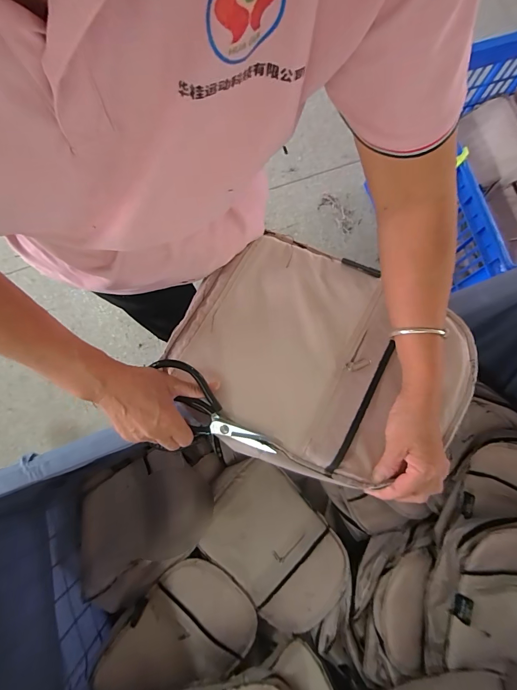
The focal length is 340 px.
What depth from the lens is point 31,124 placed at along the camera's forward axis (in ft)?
0.633

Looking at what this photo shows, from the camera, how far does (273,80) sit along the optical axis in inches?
8.29

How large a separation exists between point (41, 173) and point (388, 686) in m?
1.148

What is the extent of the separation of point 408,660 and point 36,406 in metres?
1.273

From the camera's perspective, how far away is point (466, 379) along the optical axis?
436 mm

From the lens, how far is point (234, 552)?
2.823ft

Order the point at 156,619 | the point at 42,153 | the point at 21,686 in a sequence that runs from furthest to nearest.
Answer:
1. the point at 156,619
2. the point at 21,686
3. the point at 42,153

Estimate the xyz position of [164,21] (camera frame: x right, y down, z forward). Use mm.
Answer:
(-46, -158, 166)

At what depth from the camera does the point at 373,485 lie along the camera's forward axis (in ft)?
1.331

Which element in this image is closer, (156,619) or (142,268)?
(142,268)

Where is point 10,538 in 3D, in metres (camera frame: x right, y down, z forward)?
(-0.510, 0.397, 0.701)

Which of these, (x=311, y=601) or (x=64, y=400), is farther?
(x=64, y=400)

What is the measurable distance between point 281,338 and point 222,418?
133mm

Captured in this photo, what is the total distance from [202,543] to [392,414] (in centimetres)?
69.0

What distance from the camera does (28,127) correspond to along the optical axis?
19.3 cm

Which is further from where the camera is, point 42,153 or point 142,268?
point 142,268

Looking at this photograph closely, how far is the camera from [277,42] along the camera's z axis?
0.190 metres

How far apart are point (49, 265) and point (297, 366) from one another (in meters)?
0.348

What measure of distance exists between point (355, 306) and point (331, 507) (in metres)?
0.679

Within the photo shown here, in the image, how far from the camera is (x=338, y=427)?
0.427 m

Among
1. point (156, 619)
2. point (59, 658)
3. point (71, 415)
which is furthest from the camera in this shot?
point (71, 415)

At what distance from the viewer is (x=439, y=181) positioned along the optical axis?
12.64 inches

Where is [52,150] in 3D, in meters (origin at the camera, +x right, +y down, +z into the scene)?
(-0.128, -0.121, 0.212)
